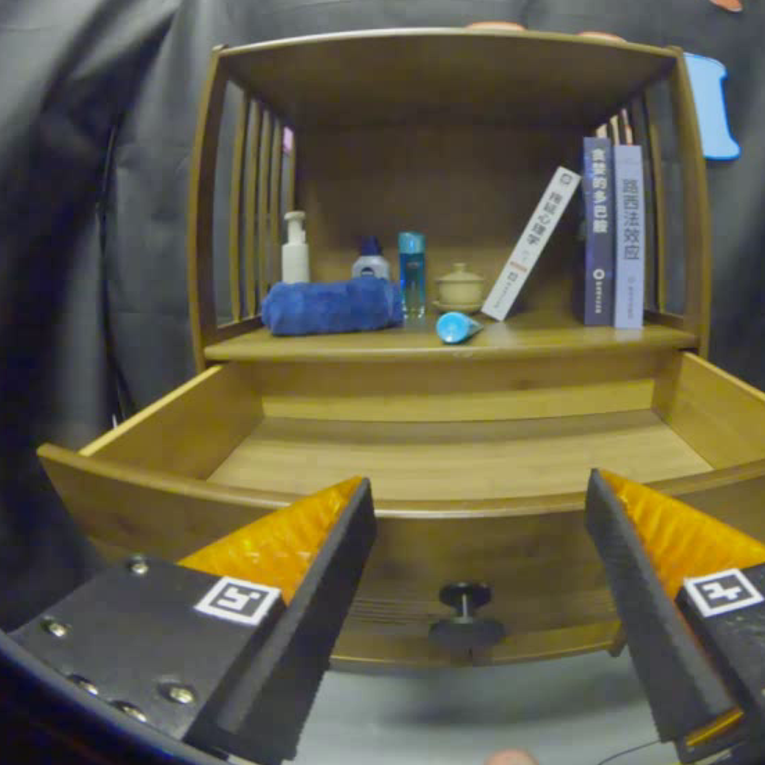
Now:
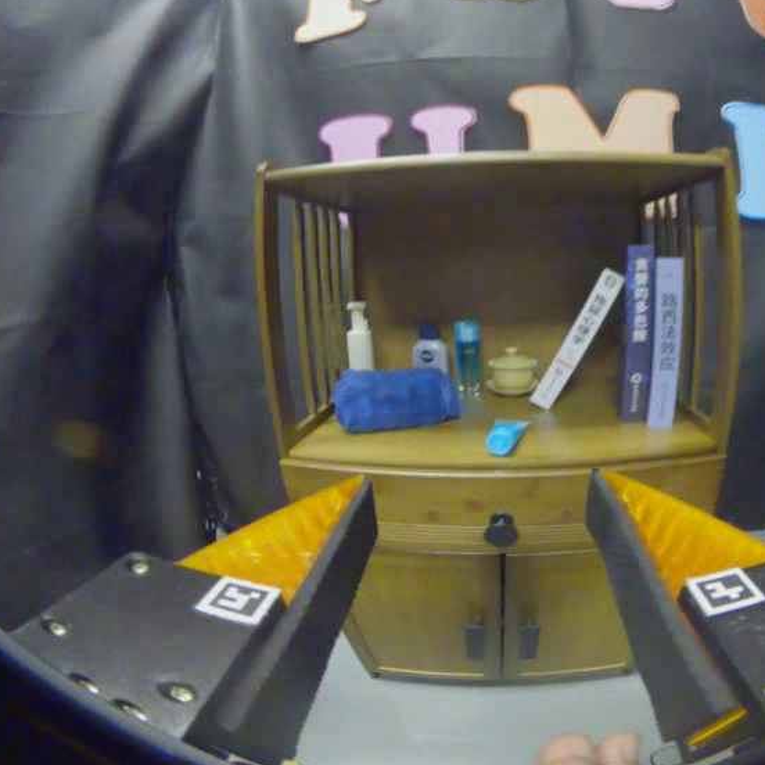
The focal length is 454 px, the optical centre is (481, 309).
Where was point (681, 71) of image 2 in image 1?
[631, 22]
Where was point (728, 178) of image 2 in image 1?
[681, 68]
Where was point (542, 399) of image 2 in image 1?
[494, 309]
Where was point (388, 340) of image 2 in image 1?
[326, 260]
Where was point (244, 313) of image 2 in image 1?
[175, 238]
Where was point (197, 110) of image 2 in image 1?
[154, 42]
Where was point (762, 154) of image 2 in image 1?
[711, 100]
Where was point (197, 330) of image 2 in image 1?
[125, 256]
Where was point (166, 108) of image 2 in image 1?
[126, 37]
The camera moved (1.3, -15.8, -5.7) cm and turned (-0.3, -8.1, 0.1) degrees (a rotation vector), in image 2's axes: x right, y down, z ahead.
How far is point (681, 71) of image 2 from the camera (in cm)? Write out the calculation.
Match in image 1: (631, 22)
Lens distortion: too large to triangulate
Estimated depth: about 77.9 cm
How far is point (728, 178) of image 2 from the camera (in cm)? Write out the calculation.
Match in image 1: (681, 68)
Lens distortion: too large to triangulate
Estimated depth: about 44.6 cm
